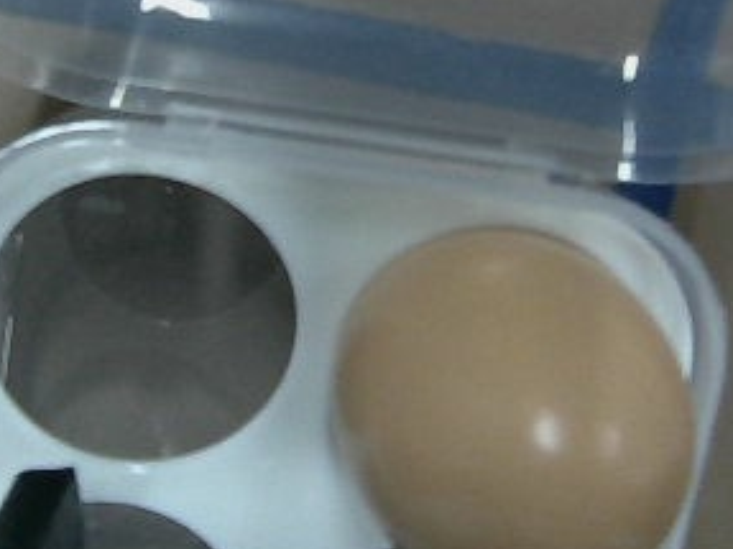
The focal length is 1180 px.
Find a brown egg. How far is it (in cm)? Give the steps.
Location: (517, 417)
Edges: (365, 490), (664, 340)
Apparent size = √((664 - 365)² + (490 - 340)²) = 335 px
Actual size ≈ 3.9 cm
Depth = focal length × actual size / apparent size = 1180 × 3.9 / 335 = 13.7 cm
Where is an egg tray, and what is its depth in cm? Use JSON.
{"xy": [266, 501], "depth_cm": 16.3}
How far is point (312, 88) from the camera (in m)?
0.180
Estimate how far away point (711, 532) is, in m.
0.196
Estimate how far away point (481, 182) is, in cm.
15.0
